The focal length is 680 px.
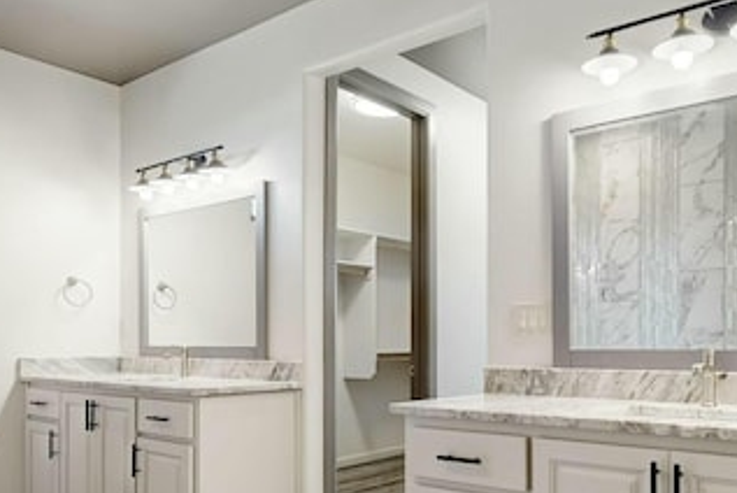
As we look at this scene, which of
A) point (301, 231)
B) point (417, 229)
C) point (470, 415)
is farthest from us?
point (417, 229)

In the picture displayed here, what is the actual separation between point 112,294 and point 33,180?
30.7 inches

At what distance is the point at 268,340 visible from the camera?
134 inches

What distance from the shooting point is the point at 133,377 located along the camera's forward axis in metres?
3.80

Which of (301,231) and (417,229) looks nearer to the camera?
(301,231)

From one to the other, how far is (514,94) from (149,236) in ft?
8.17

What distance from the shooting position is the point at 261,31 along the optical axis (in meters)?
3.66

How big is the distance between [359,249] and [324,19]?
8.36 ft

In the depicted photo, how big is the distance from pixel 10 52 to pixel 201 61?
1.04 m

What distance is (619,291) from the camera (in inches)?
86.1

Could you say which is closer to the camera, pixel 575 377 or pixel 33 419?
pixel 575 377

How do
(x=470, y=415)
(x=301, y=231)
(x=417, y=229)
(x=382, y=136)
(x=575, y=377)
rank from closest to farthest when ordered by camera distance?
1. (x=470, y=415)
2. (x=575, y=377)
3. (x=301, y=231)
4. (x=417, y=229)
5. (x=382, y=136)

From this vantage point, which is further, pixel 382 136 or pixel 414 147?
pixel 382 136

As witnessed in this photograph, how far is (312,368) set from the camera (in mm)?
3230

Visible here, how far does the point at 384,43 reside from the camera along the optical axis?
3.05 metres

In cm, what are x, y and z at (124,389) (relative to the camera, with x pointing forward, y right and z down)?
(314, -111, 67)

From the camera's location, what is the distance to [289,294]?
333 centimetres

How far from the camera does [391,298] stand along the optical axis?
5.83 metres

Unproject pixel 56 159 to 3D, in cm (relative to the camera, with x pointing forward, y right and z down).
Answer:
(418, -179, -48)

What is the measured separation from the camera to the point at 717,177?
6.71 ft

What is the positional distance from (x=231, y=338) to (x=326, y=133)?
1.15 metres

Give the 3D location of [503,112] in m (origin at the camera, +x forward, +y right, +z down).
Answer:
(2.56, 0.50, -0.48)

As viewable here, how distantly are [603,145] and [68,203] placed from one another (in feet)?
10.4
